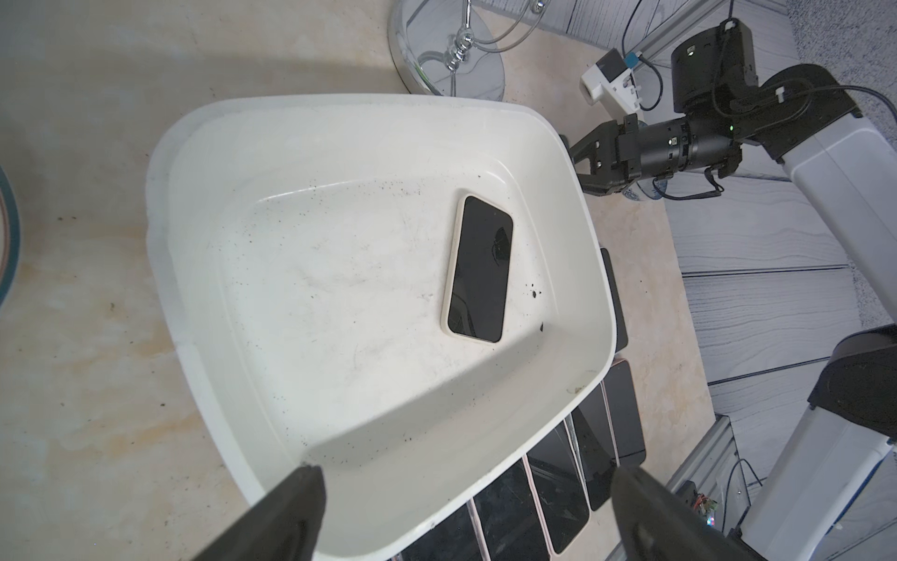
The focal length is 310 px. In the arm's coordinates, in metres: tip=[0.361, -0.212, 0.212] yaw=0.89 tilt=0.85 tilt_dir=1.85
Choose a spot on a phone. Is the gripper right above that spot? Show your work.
Phone: at (484, 225)
Going straight down, the gripper lands at: (327, 402)
Gap right in the picture ≈ 0.148 m
Gap up in the picture ≈ 0.169 m
Picture right, in the arm's axes = (cos(yaw), sin(yaw)) = (cos(0.89), sin(0.89)) = (0.629, 0.777)
Picture up, in the arm's axes = (-sin(yaw), cos(yaw)) = (-0.777, 0.629)
Move = gap right × picture right + gap up × picture up = 0.148 × (0.629, 0.777) + 0.169 × (-0.777, 0.629) = (-0.038, 0.221) m
Target = tip + move = (0.361, -0.212) + (-0.038, 0.221) = (0.323, 0.009) m
Distance to move = √((-0.038)² + 0.221²) = 0.224 m
Lined up (within 0.02 m)? 0.224 ≥ 0.02, so no
